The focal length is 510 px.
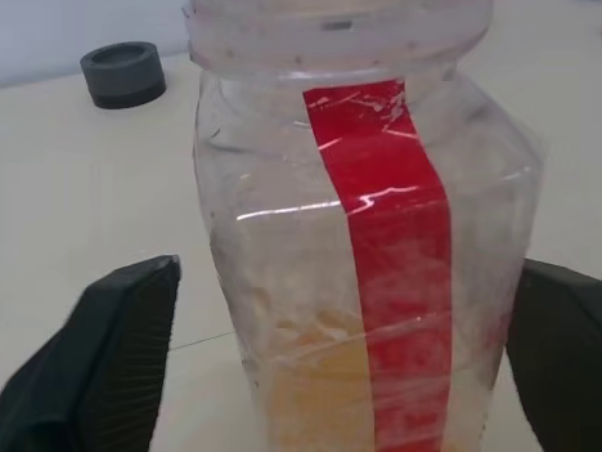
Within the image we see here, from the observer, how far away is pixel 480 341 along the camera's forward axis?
0.080m

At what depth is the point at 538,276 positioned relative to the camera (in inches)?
3.16

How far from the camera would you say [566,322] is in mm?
74

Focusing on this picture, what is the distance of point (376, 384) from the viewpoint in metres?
0.073

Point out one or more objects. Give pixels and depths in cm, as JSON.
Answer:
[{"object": "bottle", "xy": [369, 301], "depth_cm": 6.8}]

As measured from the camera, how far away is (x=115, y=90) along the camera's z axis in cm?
39.9

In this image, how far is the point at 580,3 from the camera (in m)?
0.504

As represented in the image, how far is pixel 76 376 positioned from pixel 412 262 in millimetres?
45

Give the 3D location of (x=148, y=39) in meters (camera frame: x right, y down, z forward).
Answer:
(-0.146, -0.179, 0.481)

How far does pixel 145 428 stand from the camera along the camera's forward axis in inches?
3.01

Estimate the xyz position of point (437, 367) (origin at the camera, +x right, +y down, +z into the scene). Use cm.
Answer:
(2.0, 2.1, 7.3)

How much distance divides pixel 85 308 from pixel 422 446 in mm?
57

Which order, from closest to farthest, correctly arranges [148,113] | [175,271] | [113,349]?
1. [113,349]
2. [175,271]
3. [148,113]

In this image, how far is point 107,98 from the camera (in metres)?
0.404

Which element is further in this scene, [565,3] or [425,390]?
[565,3]

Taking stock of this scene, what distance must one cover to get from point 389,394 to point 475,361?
18 mm

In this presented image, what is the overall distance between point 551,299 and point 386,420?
0.102 feet
